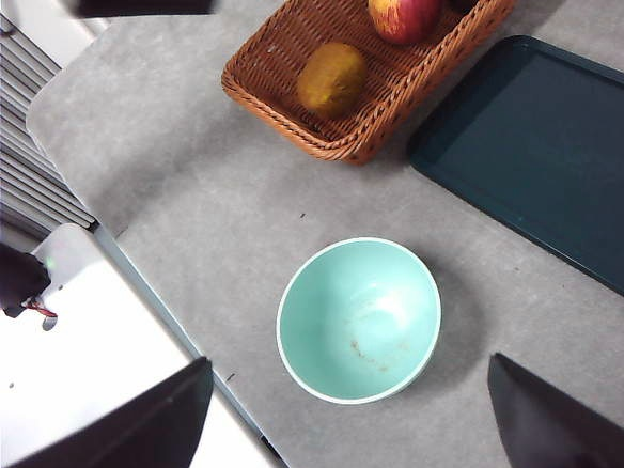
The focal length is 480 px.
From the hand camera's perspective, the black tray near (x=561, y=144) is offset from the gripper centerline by 13 millimeters up.
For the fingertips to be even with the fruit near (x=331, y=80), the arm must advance 364 millimeters.
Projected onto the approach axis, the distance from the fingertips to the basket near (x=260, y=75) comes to 432 millimeters.
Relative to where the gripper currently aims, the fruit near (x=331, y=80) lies 17 millimeters to the left and 61 millimeters up.
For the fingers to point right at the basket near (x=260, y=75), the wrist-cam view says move up.
